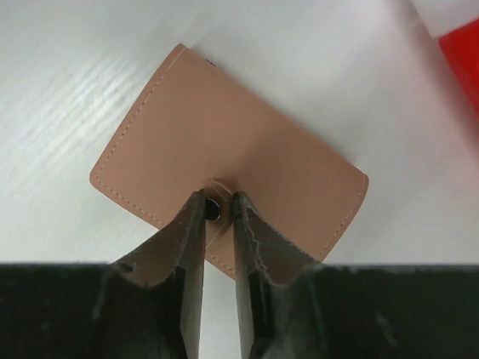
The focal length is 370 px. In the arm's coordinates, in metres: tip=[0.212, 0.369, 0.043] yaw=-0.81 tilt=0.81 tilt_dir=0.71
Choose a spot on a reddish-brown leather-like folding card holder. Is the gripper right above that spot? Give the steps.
Reddish-brown leather-like folding card holder: pixel (201, 138)
Spot straight below the gripper: (218, 198)
Offset right in the image ≈ -0.008 m
Offset up in the image ≈ 0.024 m
Image right, in the arm's axes = (cos(yaw), sin(yaw)) = (cos(-0.81), sin(-0.81)) = (0.689, -0.724)
Image up, in the arm's axes = (-sin(yaw), cos(yaw)) = (0.724, 0.689)
Move = offset right · image right + offset up · image up = -0.008 · (0.689, -0.724) + 0.024 · (0.724, 0.689) = (0.012, 0.022) m
New position = tip + move = (0.212, 0.369) + (0.012, 0.022) = (0.224, 0.391) m
Length of the move = √(0.012² + 0.022²) = 0.025 m
Lined up (within 0.02 m)? 0.025 ≥ 0.02, so no
